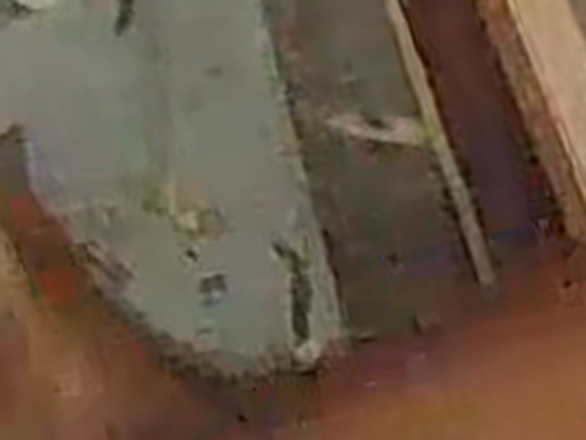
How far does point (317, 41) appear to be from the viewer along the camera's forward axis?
601 mm

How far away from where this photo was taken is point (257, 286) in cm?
54.2

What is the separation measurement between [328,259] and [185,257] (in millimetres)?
46

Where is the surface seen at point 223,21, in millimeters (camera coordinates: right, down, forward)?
(-25, -71, 605)

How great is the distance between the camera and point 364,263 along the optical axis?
21.47 inches

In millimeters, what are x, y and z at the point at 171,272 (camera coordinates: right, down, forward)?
(-39, 17, 541)

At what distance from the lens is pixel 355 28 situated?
1.985ft

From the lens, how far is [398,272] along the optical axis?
0.542 metres

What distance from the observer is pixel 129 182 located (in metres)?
0.559

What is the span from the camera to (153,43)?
60.0 centimetres

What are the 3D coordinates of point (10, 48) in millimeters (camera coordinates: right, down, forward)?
(-101, -61, 599)

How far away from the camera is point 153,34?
60.2cm

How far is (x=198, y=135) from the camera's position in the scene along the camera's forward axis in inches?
22.62
